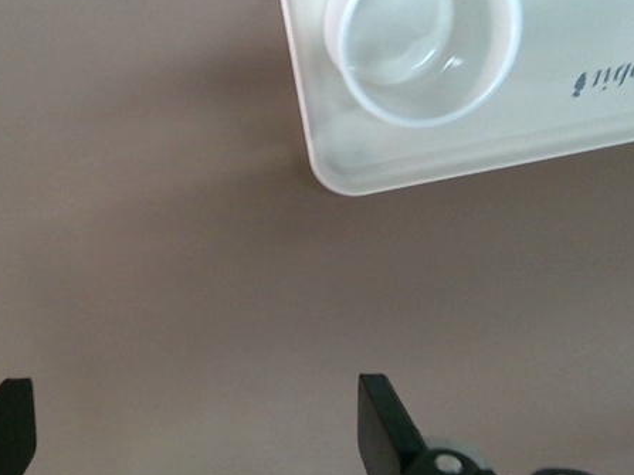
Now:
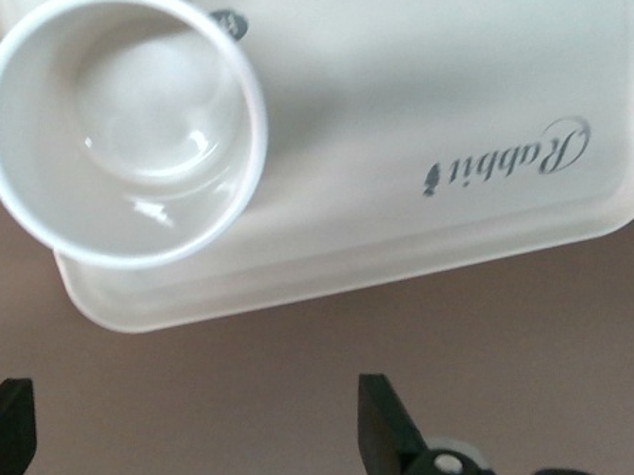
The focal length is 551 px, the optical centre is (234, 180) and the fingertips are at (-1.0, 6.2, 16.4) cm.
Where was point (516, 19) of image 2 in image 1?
out of view
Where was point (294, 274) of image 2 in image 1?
[469, 155]
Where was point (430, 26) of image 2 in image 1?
out of view
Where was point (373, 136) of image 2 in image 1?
[541, 51]
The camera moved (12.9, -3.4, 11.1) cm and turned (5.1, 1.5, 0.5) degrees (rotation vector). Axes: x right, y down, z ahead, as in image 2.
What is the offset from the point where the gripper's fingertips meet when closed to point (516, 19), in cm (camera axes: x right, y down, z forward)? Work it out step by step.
Same point in image 1: out of view, so can't triangulate
Depth by eye ≈ 25.7 cm
Right of the camera ≈ 13.3 cm
Down from the camera ≈ -7.6 cm
From the fingertips = (right, down, depth) - fingertips = (13.3, -7.6, 25.7) - (-1.0, 6.2, 16.4) = (14.3, -13.8, 9.3) cm
Between the fingers? no
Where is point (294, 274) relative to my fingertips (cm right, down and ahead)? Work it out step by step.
Same point in image 1: (469, 155)
Lens distortion: small
Without the rotation = (469, 155) rotated by (-5.1, -1.5, -0.5) degrees = (452, 202)
Shift in x = 452 - 294 = 158 px
Pixels from centre = 452 - 234 = 218 px
Depth = (focal length · move right - pixels from centre · move ahead) / shift = (551 · 12.9 - 218 · 11.1) / 158 = (7107.9 - 2419.8) / 158 = 4688.1 / 158 = 29.7 cm
Right of the camera = (x - centre x) · depth / focal length = (294 - 234) · 29.7 / 551 = 3.2 cm
Down from the camera = (y - centre y) · depth / focal length = (274 - 180) · 29.7 / 551 = 5.1 cm
From the fingertips = (right, down, depth) - fingertips = (3.2, 5.1, 29.7) - (-1.0, 6.2, 16.4) = (4.2, -1.1, 13.3) cm
Between the fingers? no
